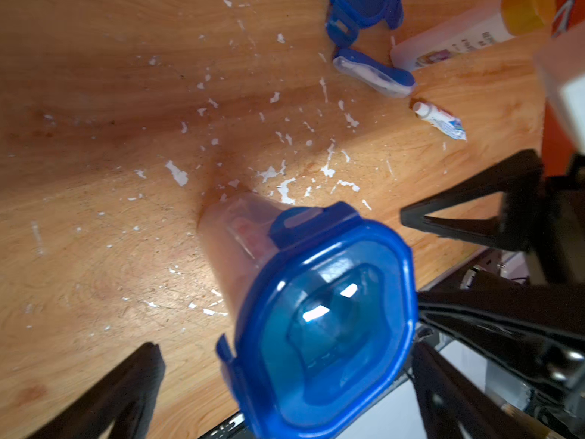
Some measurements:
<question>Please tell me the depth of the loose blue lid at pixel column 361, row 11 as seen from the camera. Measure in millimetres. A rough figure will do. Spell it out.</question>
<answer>Two hundred thirty-three millimetres</answer>
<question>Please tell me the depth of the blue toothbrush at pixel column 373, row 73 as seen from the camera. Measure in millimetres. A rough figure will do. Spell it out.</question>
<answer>Two hundred forty-seven millimetres</answer>
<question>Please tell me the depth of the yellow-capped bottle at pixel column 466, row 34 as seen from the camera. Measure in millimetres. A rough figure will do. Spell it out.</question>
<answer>Two hundred six millimetres</answer>
